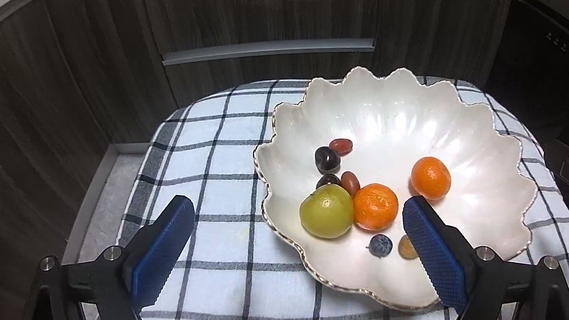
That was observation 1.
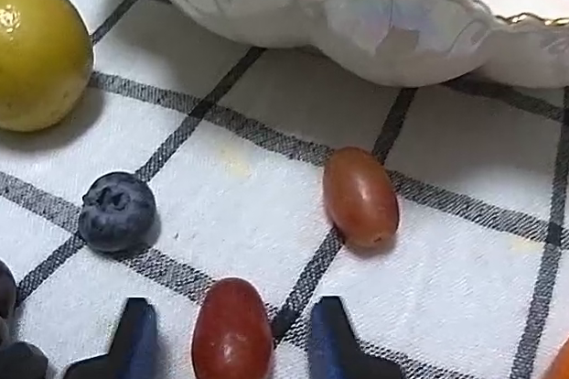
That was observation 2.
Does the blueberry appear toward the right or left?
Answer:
left
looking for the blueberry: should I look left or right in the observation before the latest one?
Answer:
right
